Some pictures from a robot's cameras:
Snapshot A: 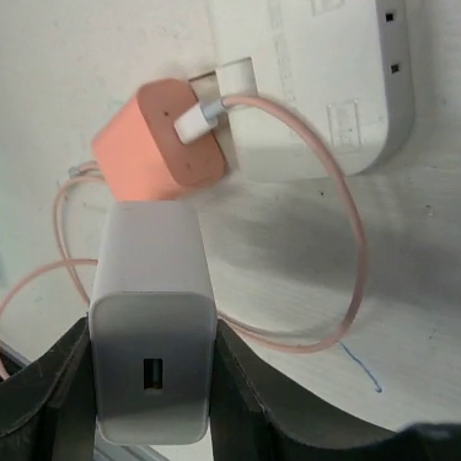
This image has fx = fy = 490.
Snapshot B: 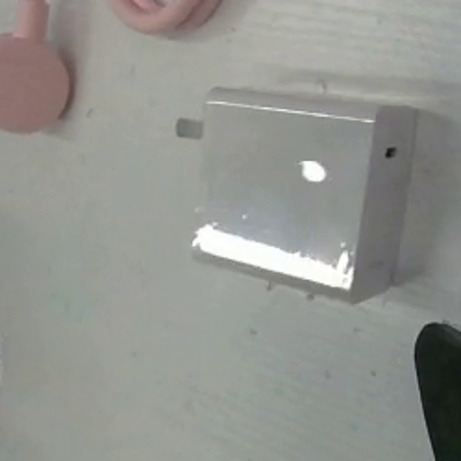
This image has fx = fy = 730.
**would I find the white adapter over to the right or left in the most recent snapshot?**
Right

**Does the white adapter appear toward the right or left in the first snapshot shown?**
Left

